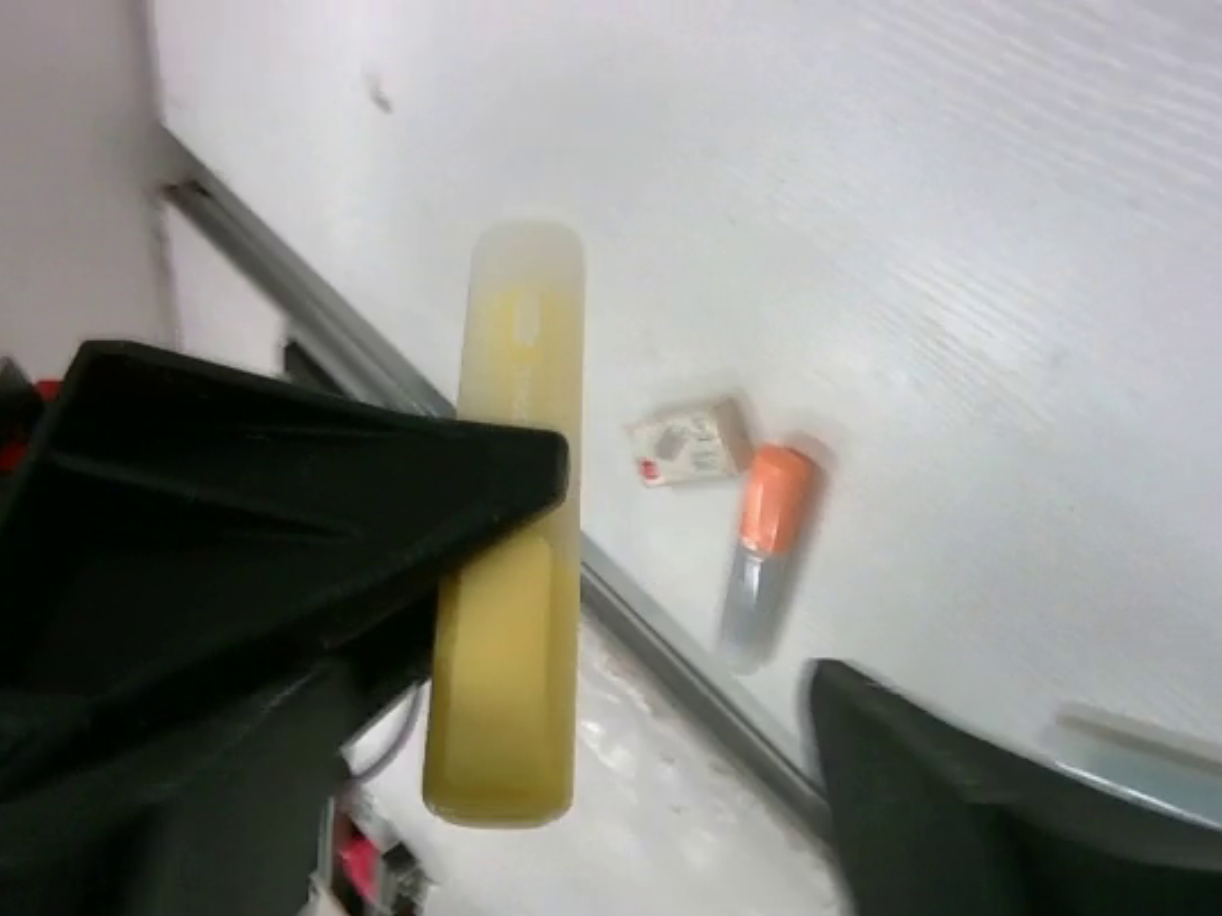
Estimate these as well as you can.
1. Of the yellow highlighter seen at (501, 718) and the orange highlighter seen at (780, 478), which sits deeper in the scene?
orange highlighter
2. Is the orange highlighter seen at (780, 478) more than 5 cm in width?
No
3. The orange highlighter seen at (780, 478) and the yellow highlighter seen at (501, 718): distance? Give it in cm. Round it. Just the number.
24
